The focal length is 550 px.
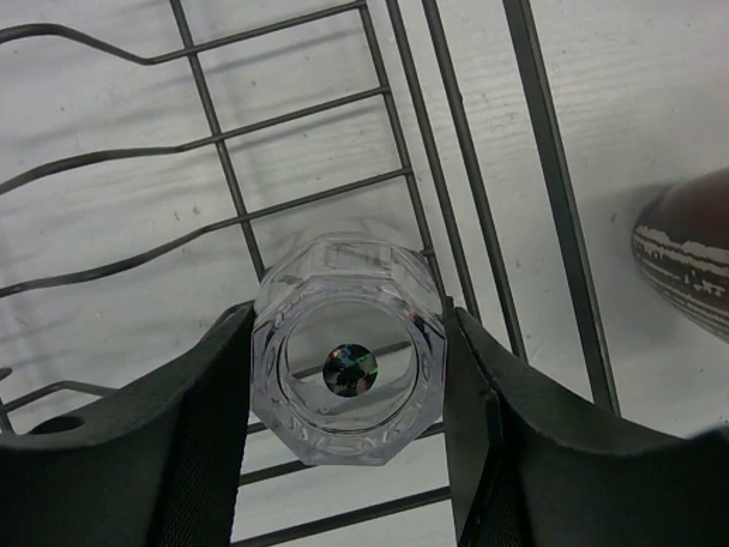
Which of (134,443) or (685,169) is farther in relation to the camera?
(685,169)

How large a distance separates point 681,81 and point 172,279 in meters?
0.222

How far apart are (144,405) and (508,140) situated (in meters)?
0.176

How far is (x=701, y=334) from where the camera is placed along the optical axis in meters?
0.230

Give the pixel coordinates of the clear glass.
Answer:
(347, 351)

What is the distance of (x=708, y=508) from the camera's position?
3.9 centimetres

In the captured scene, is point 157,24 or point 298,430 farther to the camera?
point 157,24

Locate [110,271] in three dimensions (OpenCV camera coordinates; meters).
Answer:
(-0.103, -0.001, 0.225)

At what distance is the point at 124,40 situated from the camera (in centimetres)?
21.1

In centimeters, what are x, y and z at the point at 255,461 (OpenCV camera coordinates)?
(-4.6, 8.0, 23.7)

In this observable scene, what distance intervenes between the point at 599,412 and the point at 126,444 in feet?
0.220

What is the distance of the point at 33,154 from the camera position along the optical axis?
217mm

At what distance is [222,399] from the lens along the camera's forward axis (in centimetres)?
11.4

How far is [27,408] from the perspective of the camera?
0.759 ft

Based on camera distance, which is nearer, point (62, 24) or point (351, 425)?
point (351, 425)

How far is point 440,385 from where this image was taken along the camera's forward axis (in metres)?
0.135

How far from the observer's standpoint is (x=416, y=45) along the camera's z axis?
0.212 meters

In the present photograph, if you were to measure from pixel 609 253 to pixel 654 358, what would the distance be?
51 mm
